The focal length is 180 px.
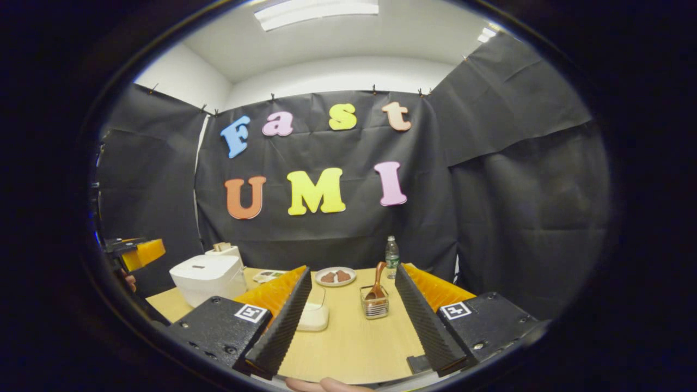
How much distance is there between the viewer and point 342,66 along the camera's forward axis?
1.43 metres

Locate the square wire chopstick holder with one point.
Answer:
(374, 307)

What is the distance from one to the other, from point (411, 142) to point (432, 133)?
0.21 m

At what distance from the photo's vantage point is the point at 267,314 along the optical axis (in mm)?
64

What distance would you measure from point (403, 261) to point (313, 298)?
2.198ft

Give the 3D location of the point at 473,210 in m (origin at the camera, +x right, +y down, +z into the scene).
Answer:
(0.734, 0.072, 0.852)

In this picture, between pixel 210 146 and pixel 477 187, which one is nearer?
pixel 477 187

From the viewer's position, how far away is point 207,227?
0.90 metres

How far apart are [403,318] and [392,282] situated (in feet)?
0.92

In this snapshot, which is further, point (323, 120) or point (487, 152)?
point (323, 120)

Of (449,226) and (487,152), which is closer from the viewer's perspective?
(487,152)

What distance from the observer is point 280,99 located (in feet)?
3.68

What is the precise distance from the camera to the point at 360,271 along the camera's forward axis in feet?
2.85

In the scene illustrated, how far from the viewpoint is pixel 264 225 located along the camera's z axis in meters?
1.02

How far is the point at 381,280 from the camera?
71.9 cm

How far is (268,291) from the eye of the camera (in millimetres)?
97

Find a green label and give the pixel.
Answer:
(392, 264)

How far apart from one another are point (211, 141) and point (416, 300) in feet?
4.99

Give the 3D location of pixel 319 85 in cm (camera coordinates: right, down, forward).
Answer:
(-28.1, -123.9, 133.7)
